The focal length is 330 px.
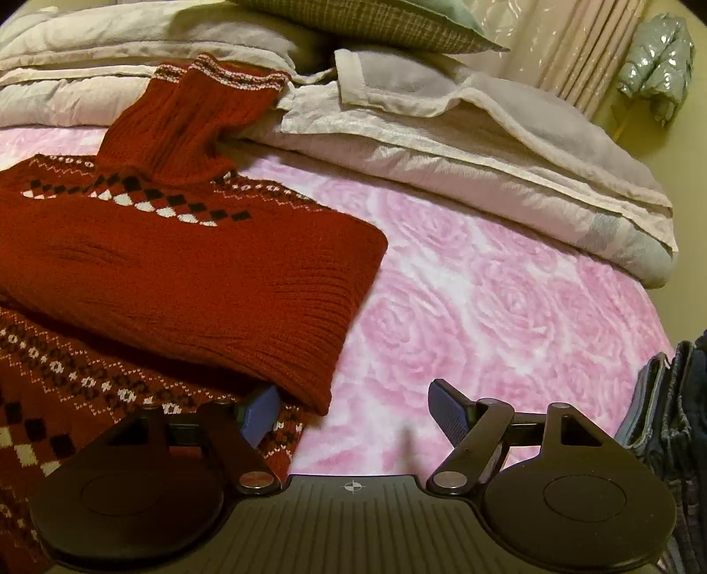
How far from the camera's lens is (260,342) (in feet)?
0.59

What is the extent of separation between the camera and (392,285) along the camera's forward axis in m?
0.28

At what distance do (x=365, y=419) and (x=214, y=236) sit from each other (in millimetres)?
174

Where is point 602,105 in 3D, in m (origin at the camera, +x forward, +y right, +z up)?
(1.189, 1.364, 1.110)

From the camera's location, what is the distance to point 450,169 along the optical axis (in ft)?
1.22

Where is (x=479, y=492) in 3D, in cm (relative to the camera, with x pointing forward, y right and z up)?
(6.2, 2.7, -4.1)

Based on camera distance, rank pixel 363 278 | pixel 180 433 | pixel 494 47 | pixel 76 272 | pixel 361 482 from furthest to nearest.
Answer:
pixel 494 47 > pixel 363 278 > pixel 76 272 > pixel 180 433 > pixel 361 482

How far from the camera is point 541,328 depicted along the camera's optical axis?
0.31m

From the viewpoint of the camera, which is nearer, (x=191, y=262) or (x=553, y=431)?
(x=553, y=431)

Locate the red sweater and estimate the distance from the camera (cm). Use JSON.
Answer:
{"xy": [177, 265], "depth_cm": 20.6}

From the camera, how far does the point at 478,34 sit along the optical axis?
0.938 feet

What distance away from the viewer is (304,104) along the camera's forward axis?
325mm

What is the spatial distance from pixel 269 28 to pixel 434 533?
50.2 cm

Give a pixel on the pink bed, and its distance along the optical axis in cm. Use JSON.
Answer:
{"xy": [486, 287], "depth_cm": 32.6}

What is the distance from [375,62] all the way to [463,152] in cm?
15.7

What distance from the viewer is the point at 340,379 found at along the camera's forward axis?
21.2cm

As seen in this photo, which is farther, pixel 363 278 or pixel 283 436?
pixel 363 278

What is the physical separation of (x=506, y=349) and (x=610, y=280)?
13.68 inches

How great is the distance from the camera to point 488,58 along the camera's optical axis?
111.2 cm
